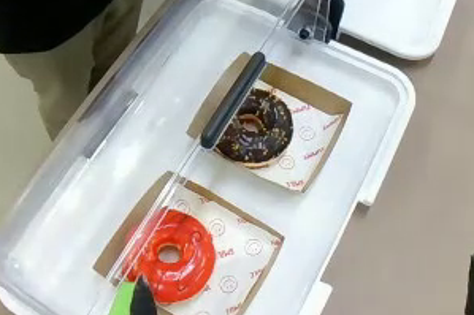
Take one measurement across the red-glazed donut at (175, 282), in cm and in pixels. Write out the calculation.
True span ≈ 7.4 cm
Opposite edges: (143, 246), (211, 274)
Span in the image = √((211 − 143)² + (274 − 246)²) = 74 px
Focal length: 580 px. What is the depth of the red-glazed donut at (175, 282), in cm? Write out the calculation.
Distance = focal length × true span / span in the image = 580 × 7.4 / 74 = 58.0 cm
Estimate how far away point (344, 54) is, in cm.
75.0
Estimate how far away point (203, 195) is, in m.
0.601
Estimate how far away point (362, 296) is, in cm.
58.1
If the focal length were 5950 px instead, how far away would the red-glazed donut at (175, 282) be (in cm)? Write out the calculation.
Distance = focal length × true span / span in the image = 5950 × 7.4 / 74 = 595.0 cm
